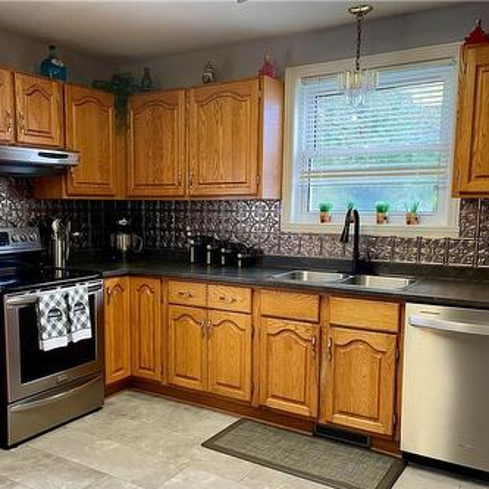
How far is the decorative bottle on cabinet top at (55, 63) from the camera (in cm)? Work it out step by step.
Opposite edges: (53, 45), (53, 79)
Real size ≈ 24.0 cm
Size in pixels = 79 − 45 = 34 px
Focal length ≈ 540 px
Depth = focal length × real size ÷ size in pixels = 540 × 24.0 ÷ 34 = 381.2 cm
